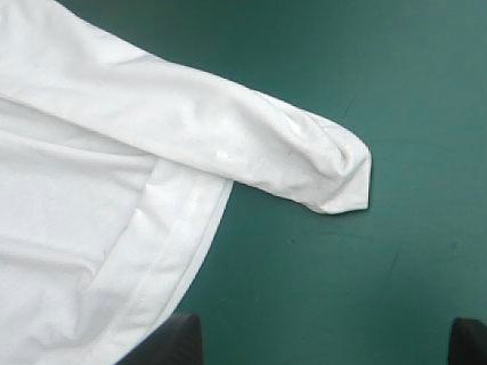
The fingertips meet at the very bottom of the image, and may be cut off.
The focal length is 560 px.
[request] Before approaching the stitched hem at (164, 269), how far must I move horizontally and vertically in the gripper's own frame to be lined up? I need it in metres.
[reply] 0.102 m left, 0.094 m down
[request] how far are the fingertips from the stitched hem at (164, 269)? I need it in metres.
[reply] 0.266 m
